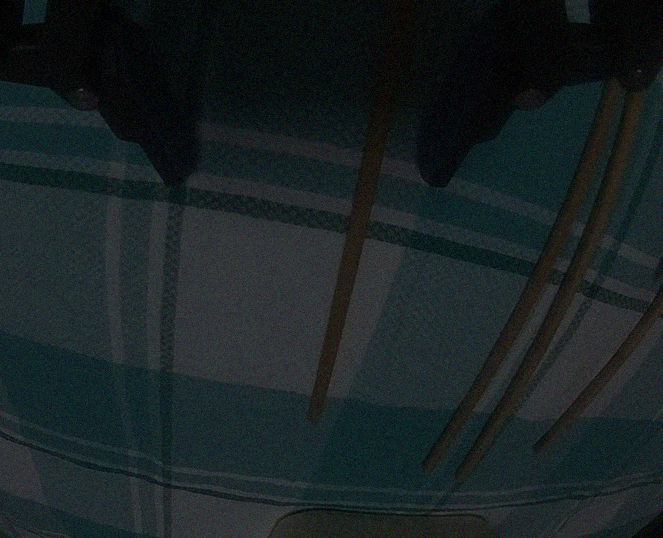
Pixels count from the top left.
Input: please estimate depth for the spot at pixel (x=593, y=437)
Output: 208 mm
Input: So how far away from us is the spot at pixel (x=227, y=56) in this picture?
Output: 105 mm
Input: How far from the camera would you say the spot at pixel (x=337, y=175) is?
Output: 125 mm
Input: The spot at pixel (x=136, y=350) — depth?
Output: 151 mm
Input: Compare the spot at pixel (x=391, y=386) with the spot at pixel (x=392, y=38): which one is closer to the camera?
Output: The spot at pixel (x=392, y=38)
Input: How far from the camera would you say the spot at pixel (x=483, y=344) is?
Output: 162 mm
